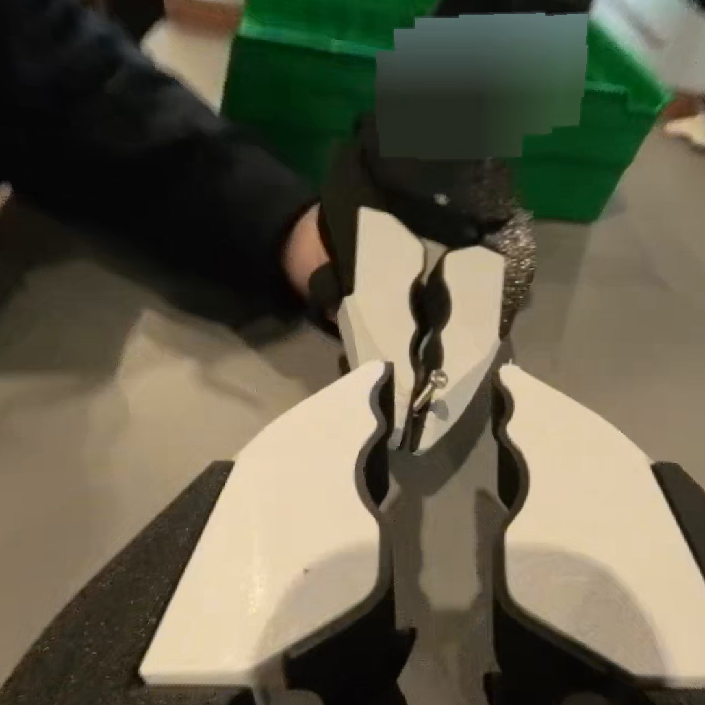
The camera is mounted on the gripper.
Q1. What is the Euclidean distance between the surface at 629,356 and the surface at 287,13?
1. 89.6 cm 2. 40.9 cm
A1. 2

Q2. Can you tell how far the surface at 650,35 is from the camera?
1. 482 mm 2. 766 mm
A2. 2

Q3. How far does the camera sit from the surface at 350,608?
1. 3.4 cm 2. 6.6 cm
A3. 2

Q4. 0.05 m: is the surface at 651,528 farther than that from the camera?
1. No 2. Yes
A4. 2

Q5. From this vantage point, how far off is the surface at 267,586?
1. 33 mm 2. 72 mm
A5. 2

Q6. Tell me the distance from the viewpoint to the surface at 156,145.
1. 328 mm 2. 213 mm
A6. 1

